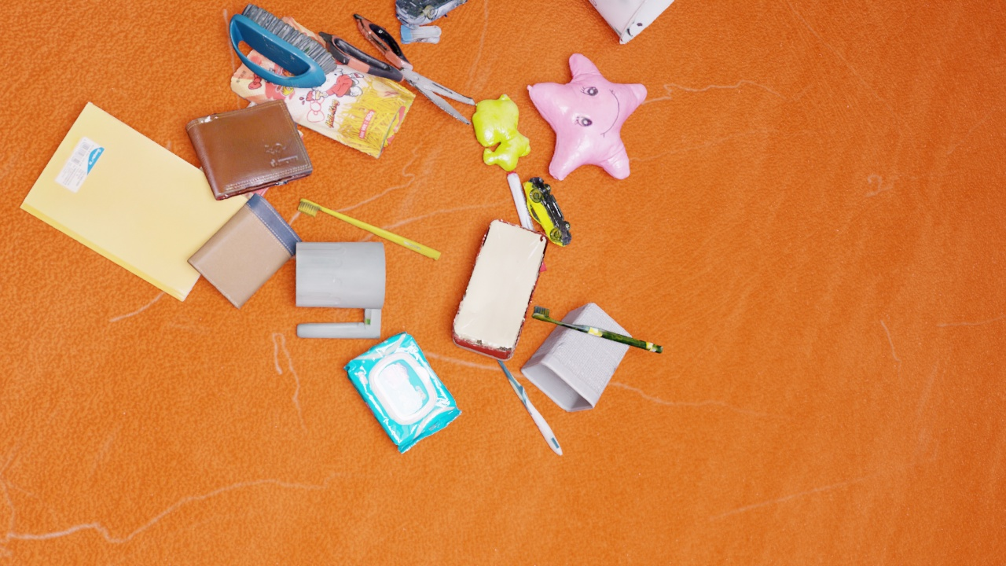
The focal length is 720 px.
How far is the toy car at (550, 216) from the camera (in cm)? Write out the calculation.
Edge pixels: (529, 179), (563, 246)
Real size ≈ 10.4 cm
Apparent size = sqrt((563 - 529)^2 + (246 - 179)^2) = 75 px
Distance = focal length * real size / apparent size = 720 * 10.4 / 75 = 99.8 cm
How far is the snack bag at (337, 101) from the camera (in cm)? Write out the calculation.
Edge pixels: (247, 54), (402, 124)
Real size ≈ 21.8 cm
Apparent size = sqrt((402 - 247)^2 + (124 - 54)^2) = 170 px
Distance = focal length * real size / apparent size = 720 * 21.8 / 170 = 92.3 cm
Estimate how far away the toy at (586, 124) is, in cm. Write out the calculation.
Edge pixels: (573, 54), (573, 171)
Real size ≈ 16.5 cm
Apparent size = 171 - 54 = 117 px
Distance = focal length * real size / apparent size = 720 * 16.5 / 117 = 101.5 cm
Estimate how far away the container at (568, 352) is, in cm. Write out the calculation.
Edge pixels: (613, 319), (548, 397)
Real size ≈ 13.3 cm
Apparent size = sqrt((613 - 548)^2 + (397 - 319)^2) = 102 px
Distance = focal length * real size / apparent size = 720 * 13.3 / 102 = 93.9 cm
